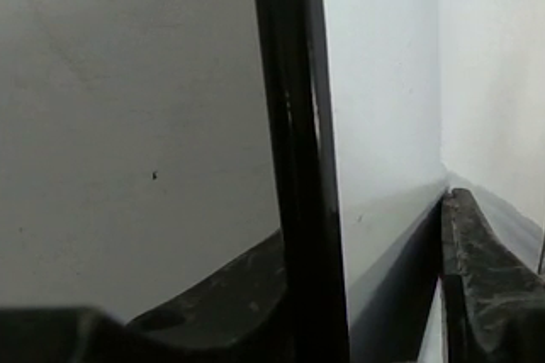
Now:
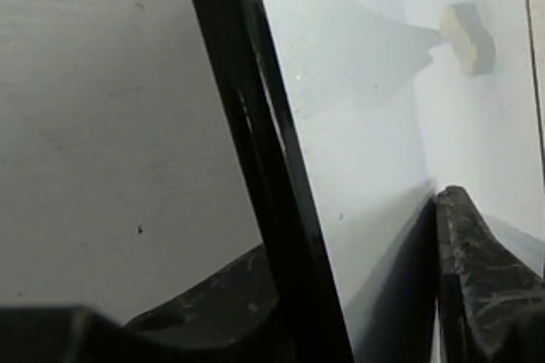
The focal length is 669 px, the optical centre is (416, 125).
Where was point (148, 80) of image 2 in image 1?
[186, 18]
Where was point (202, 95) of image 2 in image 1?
[239, 41]
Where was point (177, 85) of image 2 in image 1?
[215, 27]
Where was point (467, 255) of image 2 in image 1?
on the gripper
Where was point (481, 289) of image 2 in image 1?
on the gripper
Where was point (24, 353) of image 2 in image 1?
on the gripper
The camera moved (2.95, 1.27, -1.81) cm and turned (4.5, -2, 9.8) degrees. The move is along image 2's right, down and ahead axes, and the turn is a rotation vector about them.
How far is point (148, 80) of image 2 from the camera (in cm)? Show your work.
Match in image 1: (186, 18)
Lens distortion: small
With the camera's turn undone = (186, 18) rotated by (-4.5, 2, -9.8) degrees = (203, 110)
Disparity in x = 203 - 148 = 55 px
Pixels from centre = 203 - 416 = -213 px
Depth = (focal length * move right - pixels from centre * move ahead) / disparity = (669 * 2.95 - (-213) * (-1.81)) / 55 = (1973.55 - 385.53) / 55 = 1588.02 / 55 = 28.9 cm
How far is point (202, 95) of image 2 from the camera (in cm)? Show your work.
Match in image 1: (239, 41)
Lens distortion: small
With the camera's turn undone = (239, 41) rotated by (-4.5, 2, -9.8) degrees = (257, 123)
Disparity in x = 257 - 202 = 55 px
Pixels from centre = 257 - 416 = -159 px
Depth = (focal length * move right - pixels from centre * move ahead) / disparity = (669 * 2.95 - (-159) * (-1.81)) / 55 = (1973.55 - 287.79) / 55 = 1685.76 / 55 = 30.7 cm
